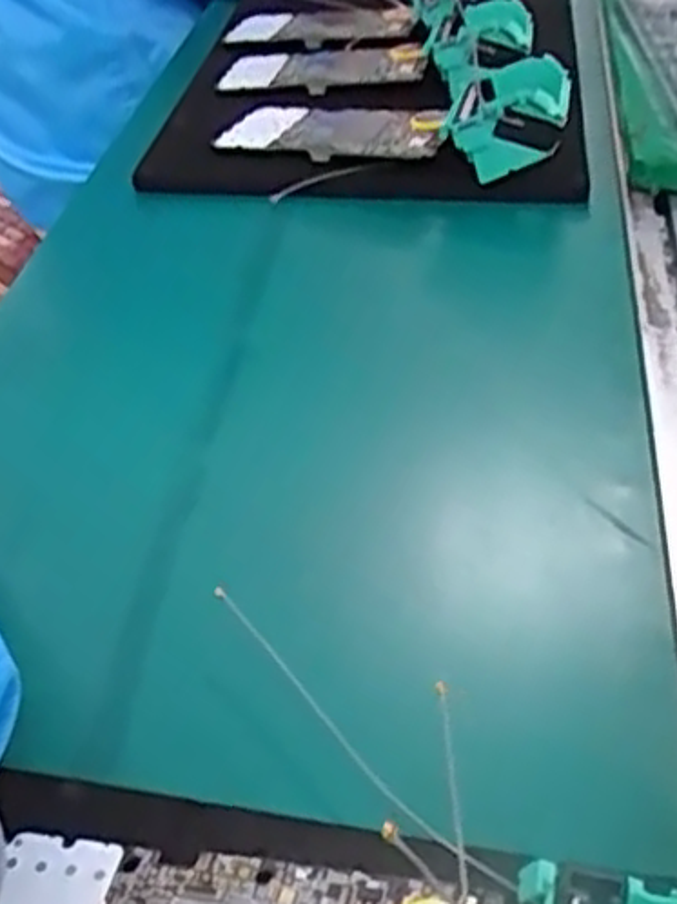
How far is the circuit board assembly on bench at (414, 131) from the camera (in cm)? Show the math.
Endpoints: (212, 147), (571, 79)
Real span ≈ 20.5 cm
Apparent span = sqrt((571 - 212)^2 + (147 - 79)^2) = 365 px
Focal length ≈ 1060 px
Depth = focal length * real span / apparent span = 1060 * 20.5 / 365 = 59.5 cm
